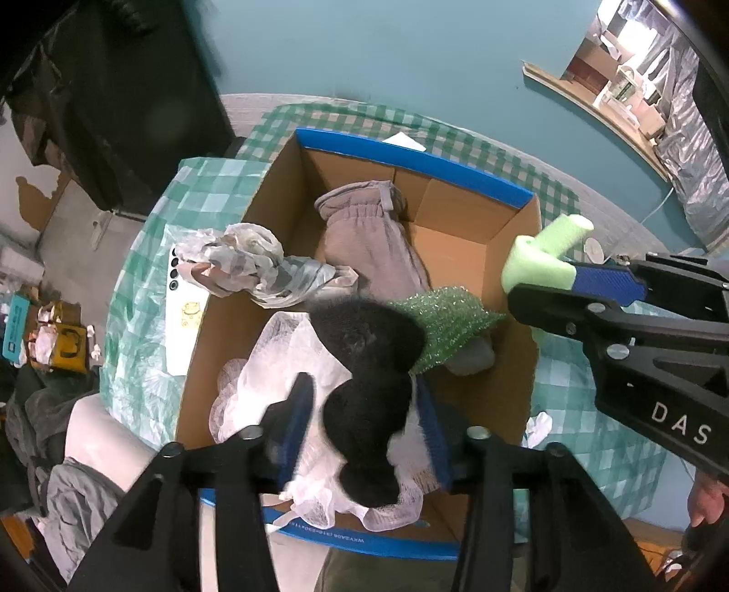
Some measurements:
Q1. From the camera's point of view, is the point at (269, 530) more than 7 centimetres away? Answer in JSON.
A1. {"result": true}

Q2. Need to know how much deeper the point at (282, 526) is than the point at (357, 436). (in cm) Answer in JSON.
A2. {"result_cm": 4}

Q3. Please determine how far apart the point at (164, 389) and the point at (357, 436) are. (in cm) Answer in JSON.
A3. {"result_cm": 28}

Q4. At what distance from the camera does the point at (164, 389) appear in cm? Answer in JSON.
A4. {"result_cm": 25}

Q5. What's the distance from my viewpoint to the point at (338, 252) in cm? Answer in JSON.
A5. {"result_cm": 25}

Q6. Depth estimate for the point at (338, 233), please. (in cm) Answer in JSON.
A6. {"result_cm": 25}

